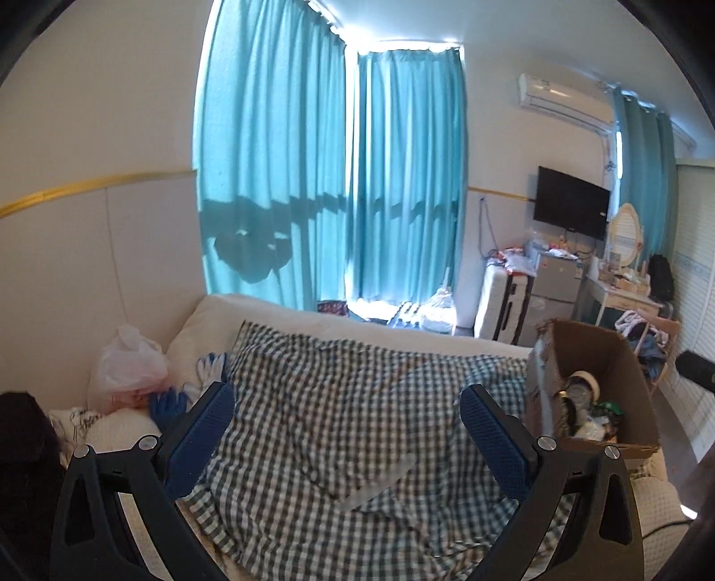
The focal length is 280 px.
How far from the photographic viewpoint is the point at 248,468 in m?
0.384

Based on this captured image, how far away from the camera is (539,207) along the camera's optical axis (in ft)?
5.201

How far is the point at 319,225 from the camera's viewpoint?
71.24 inches

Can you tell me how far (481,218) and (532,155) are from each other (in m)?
0.698

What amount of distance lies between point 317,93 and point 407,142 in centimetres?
87.8

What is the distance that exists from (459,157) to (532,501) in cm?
224.3

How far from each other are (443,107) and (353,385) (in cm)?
218.3

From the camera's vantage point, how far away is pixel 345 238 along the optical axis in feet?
7.291

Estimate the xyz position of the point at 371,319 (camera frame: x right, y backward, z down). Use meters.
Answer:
(0.192, -2.147, 0.102)

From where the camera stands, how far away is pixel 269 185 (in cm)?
109.9

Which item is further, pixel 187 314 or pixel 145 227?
pixel 187 314

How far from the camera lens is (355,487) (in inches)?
15.54

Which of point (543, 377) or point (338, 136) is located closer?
point (543, 377)

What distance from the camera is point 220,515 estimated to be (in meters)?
0.290

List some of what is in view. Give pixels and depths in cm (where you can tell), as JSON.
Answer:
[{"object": "pink plastic bag", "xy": [125, 366], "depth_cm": 41.5}, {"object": "brown cardboard box", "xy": [621, 357]}, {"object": "dressing table", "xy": [624, 295]}, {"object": "small fridge", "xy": [554, 281], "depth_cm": 147.9}, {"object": "wall TV", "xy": [571, 207], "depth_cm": 146.6}, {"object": "checked cloth", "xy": [349, 402], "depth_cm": 51.8}]

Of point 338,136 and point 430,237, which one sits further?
point 430,237

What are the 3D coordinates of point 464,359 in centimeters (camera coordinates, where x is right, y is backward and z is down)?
(27.5, -59.1, 12.3)

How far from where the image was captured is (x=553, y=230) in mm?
1635
